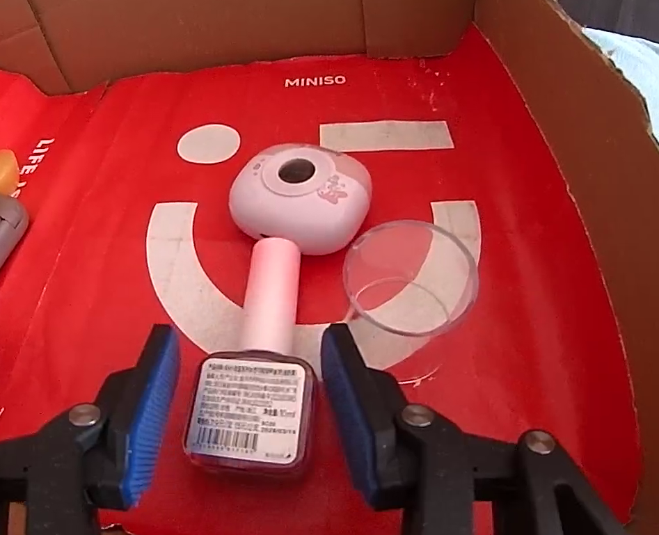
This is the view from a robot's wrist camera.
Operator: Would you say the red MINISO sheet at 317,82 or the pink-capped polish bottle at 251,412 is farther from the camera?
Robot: red MINISO sheet
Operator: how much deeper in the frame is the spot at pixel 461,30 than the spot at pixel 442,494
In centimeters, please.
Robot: 15.8
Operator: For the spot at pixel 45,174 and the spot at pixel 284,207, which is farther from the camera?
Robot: spot at pixel 45,174
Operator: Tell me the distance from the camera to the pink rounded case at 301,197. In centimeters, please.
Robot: 14.5
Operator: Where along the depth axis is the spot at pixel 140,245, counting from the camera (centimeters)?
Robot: 16.4
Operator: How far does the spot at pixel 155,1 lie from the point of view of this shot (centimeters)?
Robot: 20.1
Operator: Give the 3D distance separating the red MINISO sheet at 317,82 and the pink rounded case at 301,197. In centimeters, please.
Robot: 11.6
